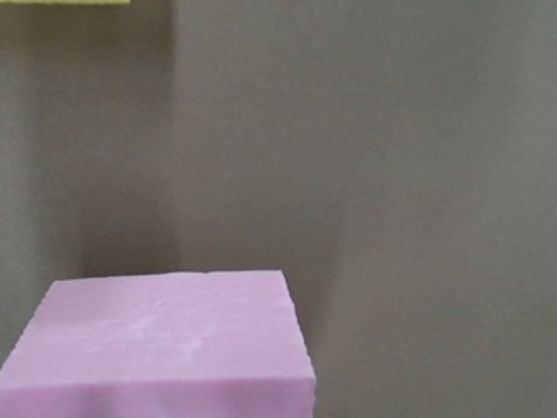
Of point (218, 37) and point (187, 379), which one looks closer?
point (187, 379)

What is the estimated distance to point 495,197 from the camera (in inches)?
8.49

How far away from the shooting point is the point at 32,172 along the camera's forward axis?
0.183m

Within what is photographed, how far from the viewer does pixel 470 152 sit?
0.693ft

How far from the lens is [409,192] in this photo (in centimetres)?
20.9

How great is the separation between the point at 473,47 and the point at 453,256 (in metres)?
0.067

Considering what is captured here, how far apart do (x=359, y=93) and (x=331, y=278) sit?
5.9 centimetres

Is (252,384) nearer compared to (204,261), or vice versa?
(252,384)

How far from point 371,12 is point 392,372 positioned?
116mm

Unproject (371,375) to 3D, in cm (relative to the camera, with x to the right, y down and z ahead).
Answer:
(3.0, 5.6, 21.7)

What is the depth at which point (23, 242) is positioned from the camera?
185mm

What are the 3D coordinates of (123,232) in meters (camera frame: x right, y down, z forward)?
(-0.047, 0.007, 0.191)

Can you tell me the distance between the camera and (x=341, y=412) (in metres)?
0.216

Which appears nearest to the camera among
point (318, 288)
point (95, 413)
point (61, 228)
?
point (95, 413)

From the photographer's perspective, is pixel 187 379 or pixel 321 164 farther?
pixel 321 164

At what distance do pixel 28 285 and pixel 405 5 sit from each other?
0.142m

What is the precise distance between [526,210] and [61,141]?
0.493ft

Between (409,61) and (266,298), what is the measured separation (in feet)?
0.304

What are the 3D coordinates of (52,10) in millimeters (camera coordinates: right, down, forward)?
(-64, -57, 177)

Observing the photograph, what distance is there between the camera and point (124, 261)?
0.633ft

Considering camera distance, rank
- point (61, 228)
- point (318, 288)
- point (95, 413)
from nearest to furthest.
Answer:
point (95, 413) < point (61, 228) < point (318, 288)

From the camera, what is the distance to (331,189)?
0.203m

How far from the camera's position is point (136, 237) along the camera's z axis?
0.632 feet
